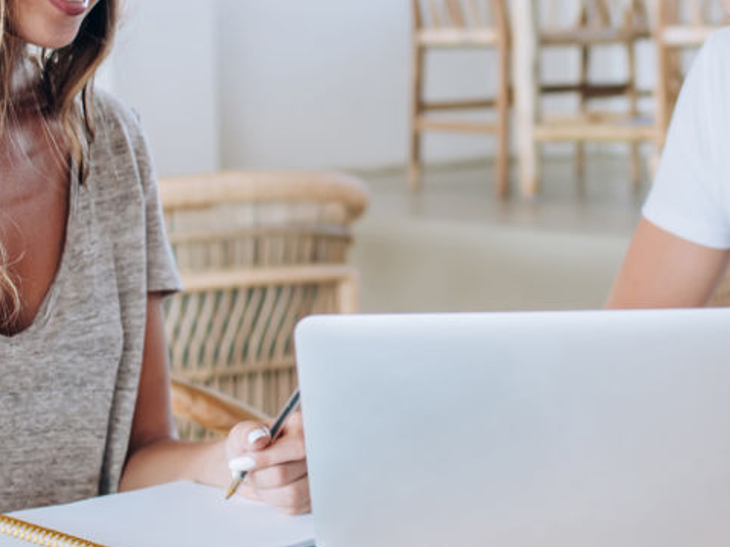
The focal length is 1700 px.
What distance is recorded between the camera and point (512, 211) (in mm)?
4627

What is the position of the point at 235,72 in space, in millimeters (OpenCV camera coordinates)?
(-423, -666, 5714)

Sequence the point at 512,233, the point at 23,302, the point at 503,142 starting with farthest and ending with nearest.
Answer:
the point at 503,142, the point at 512,233, the point at 23,302

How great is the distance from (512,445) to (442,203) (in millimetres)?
4026

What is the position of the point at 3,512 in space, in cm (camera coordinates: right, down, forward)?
(-26, 17, 130)

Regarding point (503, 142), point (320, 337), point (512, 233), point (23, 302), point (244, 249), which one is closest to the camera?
point (320, 337)

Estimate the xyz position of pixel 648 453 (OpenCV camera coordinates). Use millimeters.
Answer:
(147, 94, 883)

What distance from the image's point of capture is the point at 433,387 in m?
0.89

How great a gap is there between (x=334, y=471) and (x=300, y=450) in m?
0.22

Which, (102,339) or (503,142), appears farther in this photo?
(503,142)

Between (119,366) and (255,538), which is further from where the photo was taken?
(119,366)

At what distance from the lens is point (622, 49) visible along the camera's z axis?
21.4 ft

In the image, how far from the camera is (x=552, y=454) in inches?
35.1

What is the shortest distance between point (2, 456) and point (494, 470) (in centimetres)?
59

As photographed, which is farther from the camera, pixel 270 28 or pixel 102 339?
pixel 270 28

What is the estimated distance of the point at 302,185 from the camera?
102 inches

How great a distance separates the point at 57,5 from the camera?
1.39 m

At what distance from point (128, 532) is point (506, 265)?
3.11m

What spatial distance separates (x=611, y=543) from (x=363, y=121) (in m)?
5.17

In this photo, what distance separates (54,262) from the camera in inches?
56.4

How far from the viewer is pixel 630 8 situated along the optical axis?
5540mm

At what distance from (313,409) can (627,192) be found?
167 inches

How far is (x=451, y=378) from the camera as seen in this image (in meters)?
0.89
